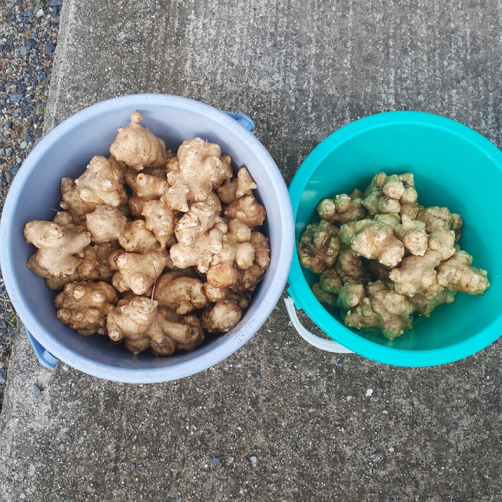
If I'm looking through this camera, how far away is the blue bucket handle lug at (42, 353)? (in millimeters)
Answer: 679
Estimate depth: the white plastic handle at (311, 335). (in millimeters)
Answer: 784
